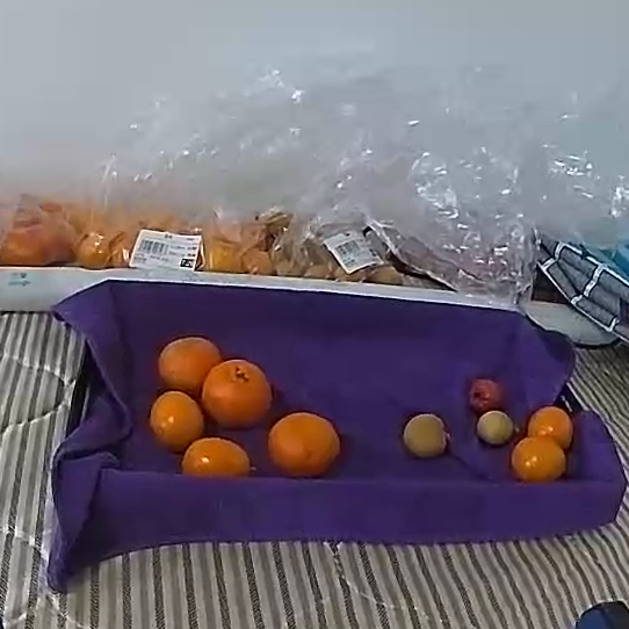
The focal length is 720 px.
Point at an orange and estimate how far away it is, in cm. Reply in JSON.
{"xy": [303, 446], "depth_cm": 40.0}
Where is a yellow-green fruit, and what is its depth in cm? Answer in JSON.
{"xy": [426, 435], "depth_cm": 43.4}
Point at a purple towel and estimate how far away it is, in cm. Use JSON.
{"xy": [368, 362], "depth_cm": 51.6}
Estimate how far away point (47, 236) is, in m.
0.579
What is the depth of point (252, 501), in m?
0.364
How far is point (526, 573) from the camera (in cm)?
38.0
